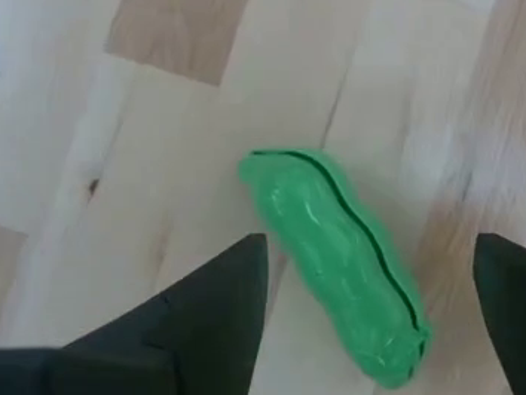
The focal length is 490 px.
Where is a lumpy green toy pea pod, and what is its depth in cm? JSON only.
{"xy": [333, 263], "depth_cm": 15.0}
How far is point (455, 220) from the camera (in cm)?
17.5
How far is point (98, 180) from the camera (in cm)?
18.0
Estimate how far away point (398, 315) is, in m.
0.15
